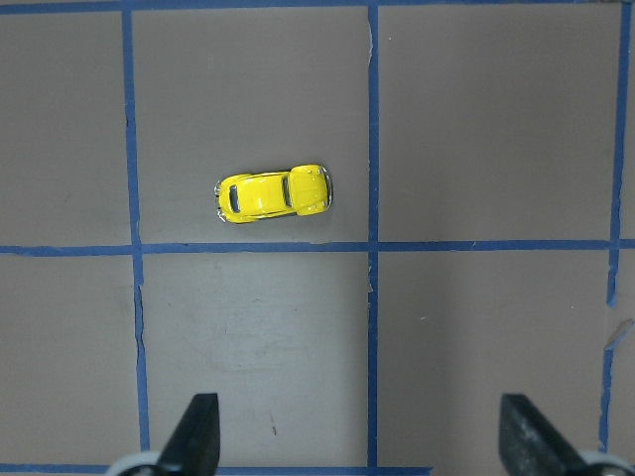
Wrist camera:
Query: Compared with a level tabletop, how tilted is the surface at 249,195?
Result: 8°
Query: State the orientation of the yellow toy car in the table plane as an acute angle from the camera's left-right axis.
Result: 8°
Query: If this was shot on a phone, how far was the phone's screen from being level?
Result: 6°
